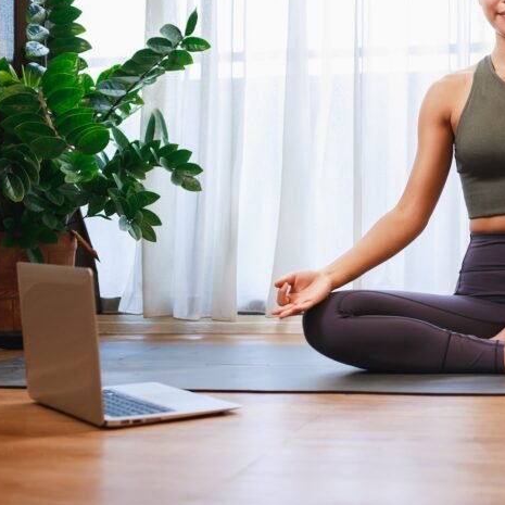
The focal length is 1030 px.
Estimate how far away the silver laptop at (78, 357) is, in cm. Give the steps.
Edges: (20, 263), (188, 419)
Physical span ~ 37.5 cm
Apparent span = sqrt((188 - 20)**2 + (419 - 263)**2) = 229 px
Depth = focal length * physical span / apparent span = 1030 * 37.5 / 229 = 168.7 cm
